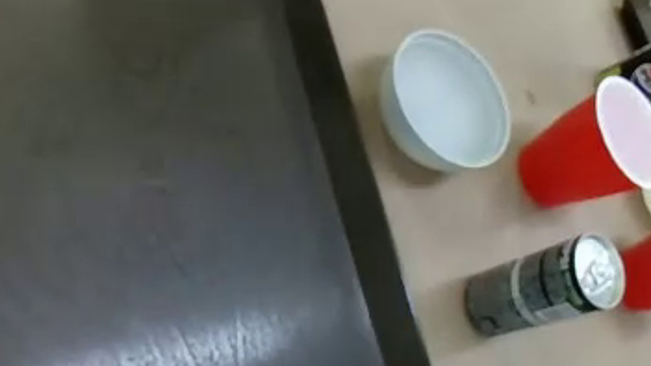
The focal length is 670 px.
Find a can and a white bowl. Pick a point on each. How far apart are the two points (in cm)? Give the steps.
Can: at (566, 281), depth: about 46.6 cm
White bowl: at (444, 104), depth: about 56.4 cm
Difference across the image: about 16.1 cm
Depth difference = 56.4 - 46.6 = 9.8 cm
Total distance = sqrt(difference across the image^2 + depth difference^2) = sqrt(16.1^2 + 9.8^2) = 18.8 cm
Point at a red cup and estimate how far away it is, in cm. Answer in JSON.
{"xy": [603, 147], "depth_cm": 55.1}
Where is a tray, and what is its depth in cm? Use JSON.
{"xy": [167, 290], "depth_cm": 38.4}
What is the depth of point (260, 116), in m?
0.462
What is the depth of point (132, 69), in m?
0.397
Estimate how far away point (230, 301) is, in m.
0.413
